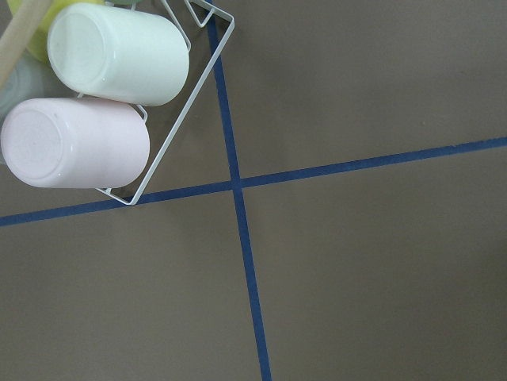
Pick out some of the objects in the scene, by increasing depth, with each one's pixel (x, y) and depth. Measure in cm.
- wooden stick: [24, 24], 23.3 cm
- pink cup: [85, 142], 24.4 cm
- yellow cup: [37, 46], 26.8 cm

